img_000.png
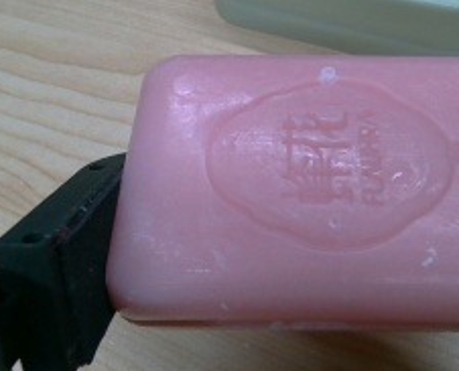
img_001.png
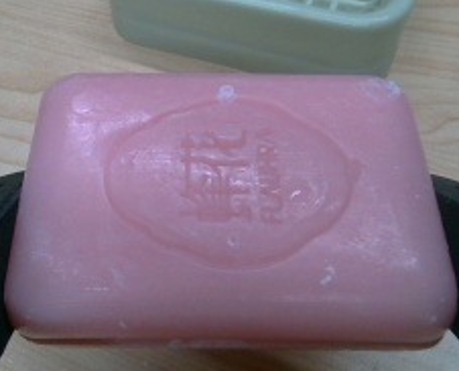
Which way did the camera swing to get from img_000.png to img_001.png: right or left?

Right.

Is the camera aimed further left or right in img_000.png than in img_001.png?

Left.

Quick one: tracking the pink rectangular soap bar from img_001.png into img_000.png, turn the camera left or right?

Right.

